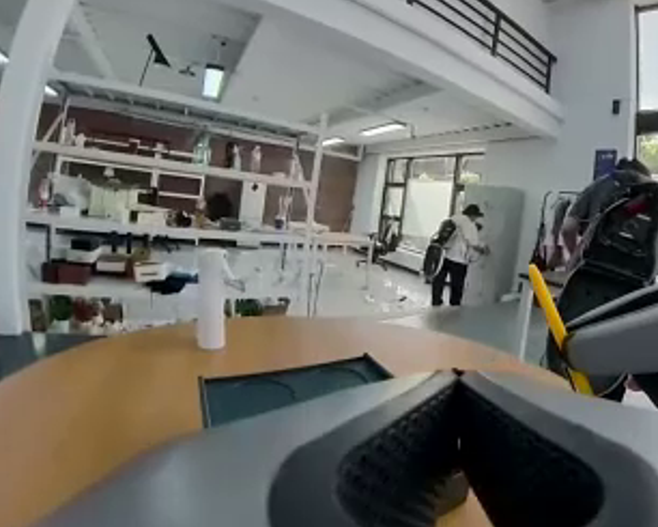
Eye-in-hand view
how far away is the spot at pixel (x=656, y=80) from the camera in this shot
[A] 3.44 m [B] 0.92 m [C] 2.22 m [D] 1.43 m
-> C
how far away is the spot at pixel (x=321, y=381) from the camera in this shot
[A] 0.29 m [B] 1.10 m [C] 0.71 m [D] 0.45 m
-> D
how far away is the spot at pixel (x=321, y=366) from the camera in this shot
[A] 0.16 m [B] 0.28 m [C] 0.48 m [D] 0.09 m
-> C
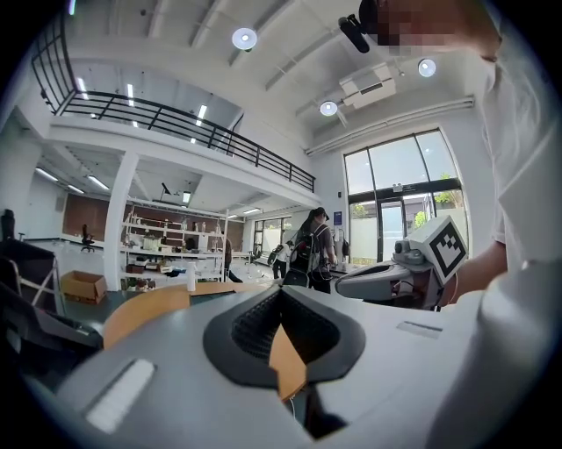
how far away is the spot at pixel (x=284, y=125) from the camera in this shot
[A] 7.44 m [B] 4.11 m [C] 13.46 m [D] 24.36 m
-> B
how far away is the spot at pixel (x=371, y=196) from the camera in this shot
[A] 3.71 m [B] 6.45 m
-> A
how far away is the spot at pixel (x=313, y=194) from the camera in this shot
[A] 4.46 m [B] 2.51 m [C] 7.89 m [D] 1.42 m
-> A
